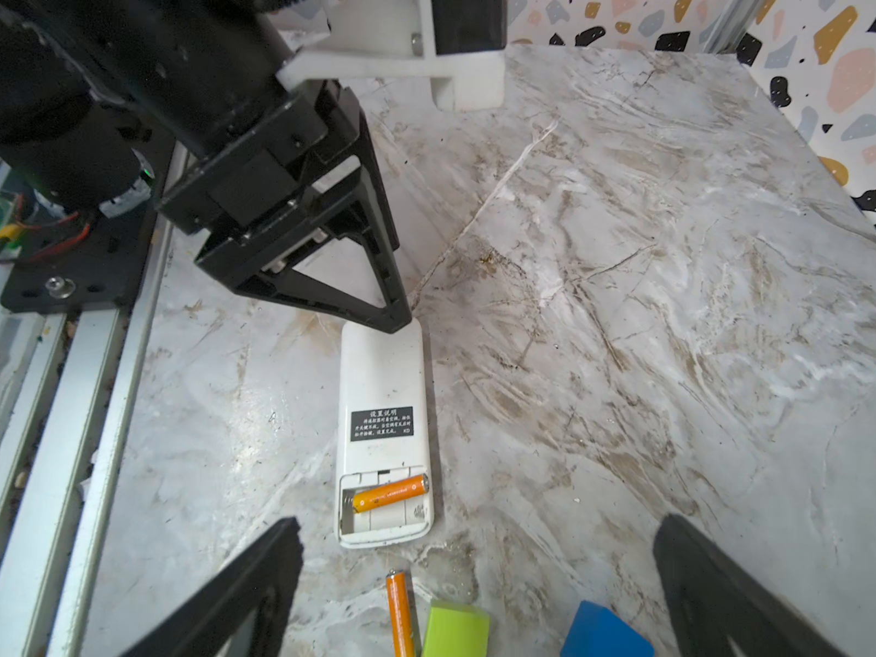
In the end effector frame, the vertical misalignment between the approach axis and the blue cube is 0.12 m down.
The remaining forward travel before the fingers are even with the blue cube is 0.04 m.
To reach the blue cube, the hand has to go right.
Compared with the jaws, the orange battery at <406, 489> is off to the left.
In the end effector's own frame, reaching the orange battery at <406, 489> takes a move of 0.04 m left, 0.08 m down and 0.09 m forward.
